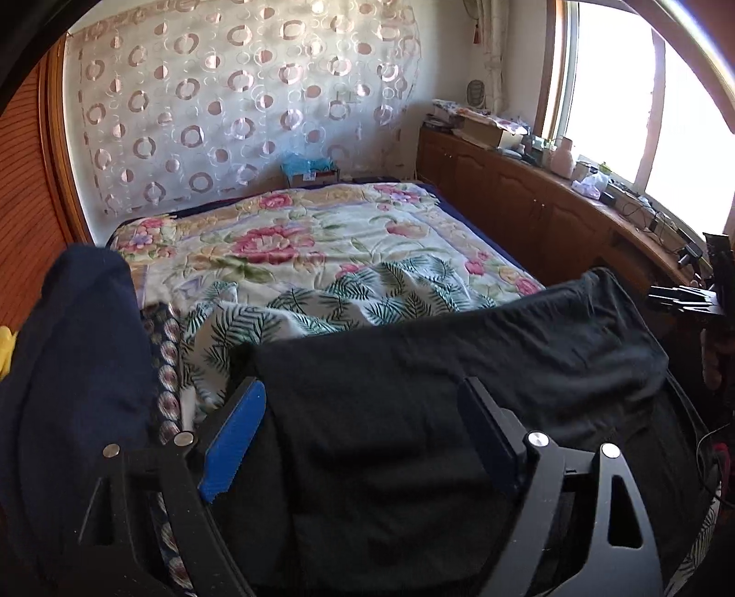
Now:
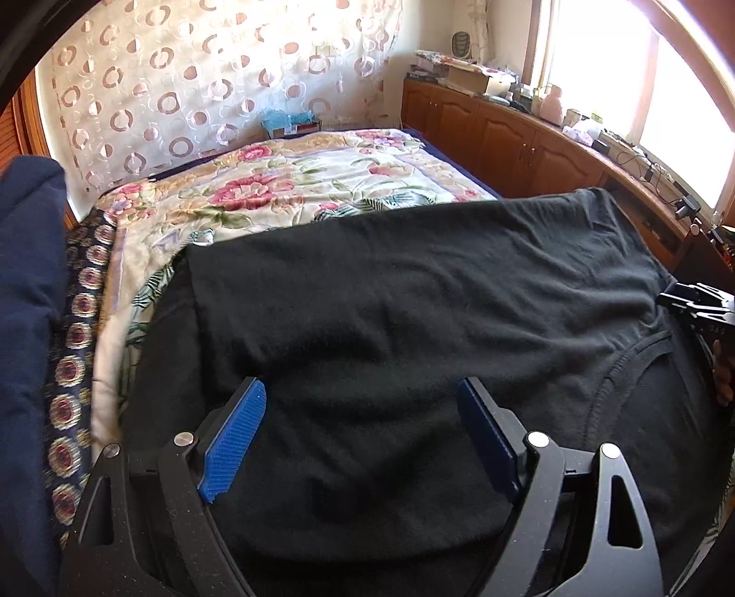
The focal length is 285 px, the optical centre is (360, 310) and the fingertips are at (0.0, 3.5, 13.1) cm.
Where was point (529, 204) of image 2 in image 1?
[540, 303]
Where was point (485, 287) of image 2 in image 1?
[497, 392]
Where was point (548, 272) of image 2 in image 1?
[550, 368]
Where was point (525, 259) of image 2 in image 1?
[532, 358]
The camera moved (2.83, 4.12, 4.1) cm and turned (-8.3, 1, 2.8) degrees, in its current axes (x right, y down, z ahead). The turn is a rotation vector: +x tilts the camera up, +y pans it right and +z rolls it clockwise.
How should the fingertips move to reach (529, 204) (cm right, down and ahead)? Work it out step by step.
In image 1: (540, 303)
Lens distortion: too large to triangulate
Estimated depth ~ 21.5 cm
Right of the camera ~ 15.6 cm
Down from the camera ~ -9.8 cm
From the fingertips = (right, down, depth) - fingertips = (15.6, -9.8, 21.5) - (0.0, 3.5, 13.1) = (15.6, -13.3, 8.4) cm
Between the fingers? no
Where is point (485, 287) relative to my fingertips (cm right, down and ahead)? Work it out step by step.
In image 1: (497, 392)
Lens distortion: too large to triangulate
Estimated depth ~ 15.7 cm
Right of the camera ~ 7.4 cm
Down from the camera ~ -1.4 cm
From the fingertips = (right, down, depth) - fingertips = (7.4, -1.4, 15.7) - (0.0, 3.5, 13.1) = (7.4, -4.9, 2.6) cm
Between the fingers? no
